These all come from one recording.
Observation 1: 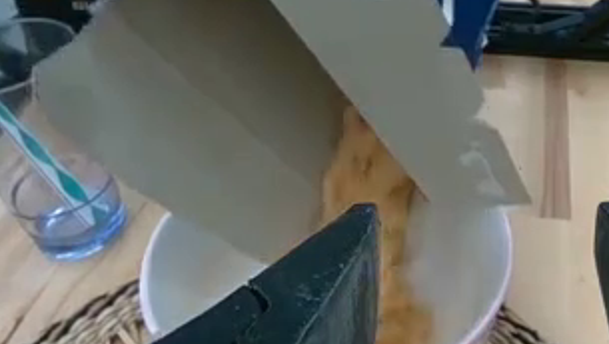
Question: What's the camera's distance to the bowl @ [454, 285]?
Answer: ~36.9 centimetres

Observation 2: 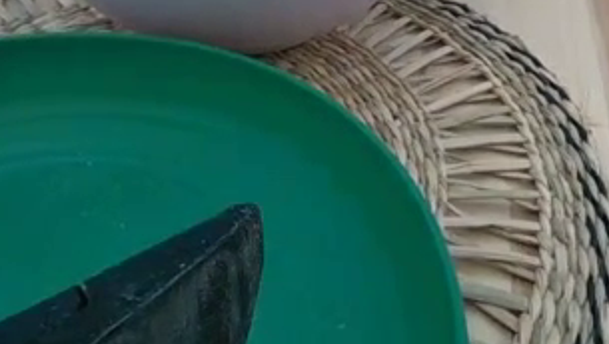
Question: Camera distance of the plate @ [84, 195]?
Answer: ~24.7 centimetres

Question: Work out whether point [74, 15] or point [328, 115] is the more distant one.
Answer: point [74, 15]

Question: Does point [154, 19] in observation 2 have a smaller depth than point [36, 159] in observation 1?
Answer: yes

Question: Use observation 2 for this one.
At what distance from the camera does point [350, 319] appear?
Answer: ~20.2 centimetres

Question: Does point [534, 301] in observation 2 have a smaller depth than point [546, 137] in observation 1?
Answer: yes

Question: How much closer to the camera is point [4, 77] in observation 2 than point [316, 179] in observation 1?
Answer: 6.5 centimetres

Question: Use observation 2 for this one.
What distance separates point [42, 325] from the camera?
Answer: ~7.3 centimetres

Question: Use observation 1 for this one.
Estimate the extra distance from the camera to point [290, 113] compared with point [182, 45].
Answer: ~4.4 centimetres

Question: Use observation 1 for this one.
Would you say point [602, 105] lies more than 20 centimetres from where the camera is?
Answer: yes

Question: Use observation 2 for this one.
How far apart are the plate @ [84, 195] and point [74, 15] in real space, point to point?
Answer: ~14.2 centimetres

